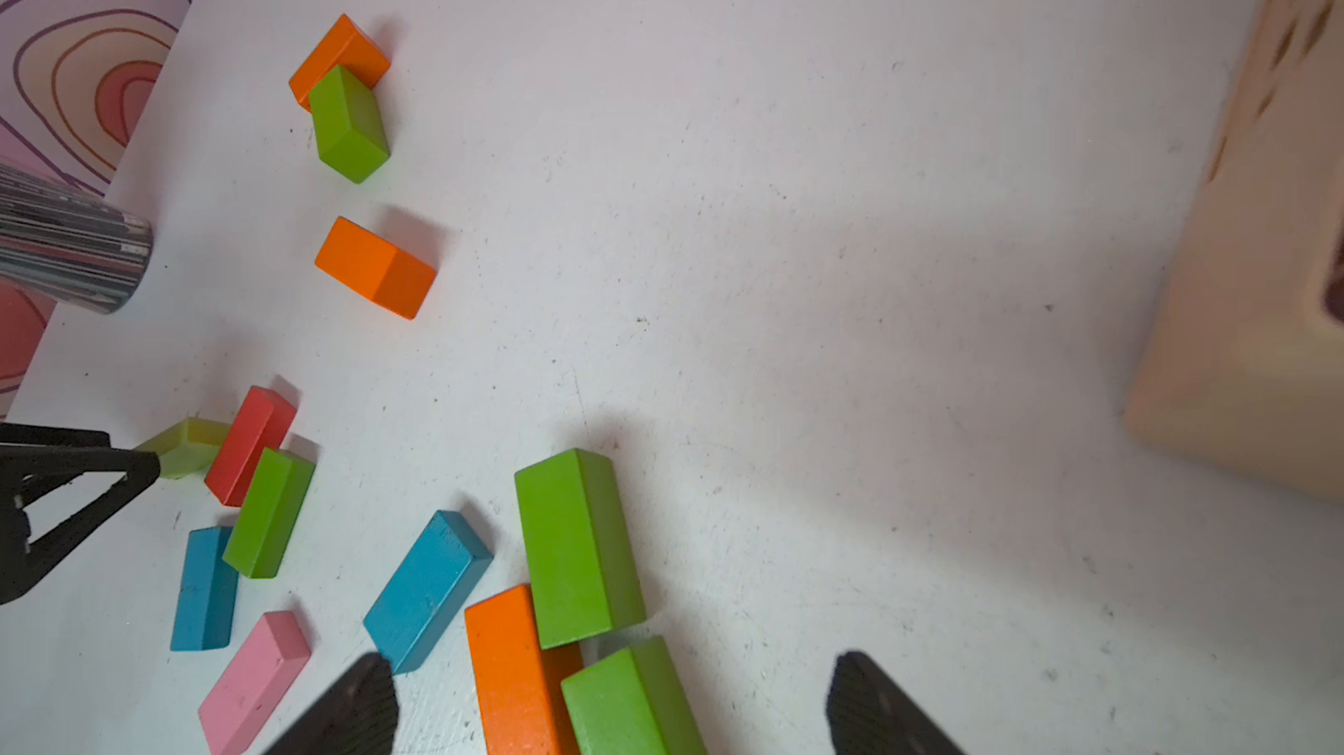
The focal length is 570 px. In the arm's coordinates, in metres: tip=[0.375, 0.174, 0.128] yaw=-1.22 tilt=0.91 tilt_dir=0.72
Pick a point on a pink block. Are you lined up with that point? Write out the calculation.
Pink block: pixel (271, 658)
Where the gripper would land if lowered straight down: (762, 637)
Gap right in the image ≈ -0.234 m
Gap up in the image ≈ -0.017 m
Image right, in the arm's axes = (cos(yaw), sin(yaw)) = (cos(-1.22), sin(-1.22)) = (0.344, -0.939)
Image up, in the arm's axes = (-sin(yaw), cos(yaw)) = (0.939, 0.344)
Move = gap right × image right + gap up × image up = -0.234 × (0.344, -0.939) + (-0.017) × (0.939, 0.344) = (-0.096, 0.214) m
Target = tip + move = (0.375, 0.174) + (-0.096, 0.214) = (0.279, 0.388) m
Distance to move = √((-0.096)² + 0.214²) = 0.235 m
Lined up (within 0.02 m)? 0.235 ≥ 0.02, so no
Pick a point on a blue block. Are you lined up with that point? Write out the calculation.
Blue block: pixel (204, 616)
Where the gripper would land if lowered straight down: (762, 637)
Gap right in the image ≈ -0.296 m
Gap up in the image ≈ -0.001 m
Image right, in the arm's axes = (cos(yaw), sin(yaw)) = (cos(-1.22), sin(-1.22)) = (0.344, -0.939)
Image up, in the arm's axes = (-sin(yaw), cos(yaw)) = (0.939, 0.344)
Move = gap right × image right + gap up × image up = -0.296 × (0.344, -0.939) + (-0.001) × (0.939, 0.344) = (-0.103, 0.278) m
Target = tip + move = (0.375, 0.174) + (-0.103, 0.278) = (0.272, 0.452) m
Distance to move = √((-0.103)² + 0.278²) = 0.296 m
Lined up (within 0.02 m)? 0.296 ≥ 0.02, so no
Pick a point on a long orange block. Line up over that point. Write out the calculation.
Long orange block: pixel (389, 275)
Where the gripper would land if lowered straight down: (762, 637)
Gap right in the image ≈ -0.171 m
Gap up in the image ≈ 0.153 m
Image right, in the arm's axes = (cos(yaw), sin(yaw)) = (cos(-1.22), sin(-1.22)) = (0.344, -0.939)
Image up, in the arm's axes = (-sin(yaw), cos(yaw)) = (0.939, 0.344)
Move = gap right × image right + gap up × image up = -0.171 × (0.344, -0.939) + 0.153 × (0.939, 0.344) = (0.085, 0.213) m
Target = tip + move = (0.375, 0.174) + (0.085, 0.213) = (0.460, 0.387) m
Distance to move = √(0.085² + 0.213²) = 0.229 m
Already lined up (within 0.02 m)? 0.229 ≥ 0.02, so no
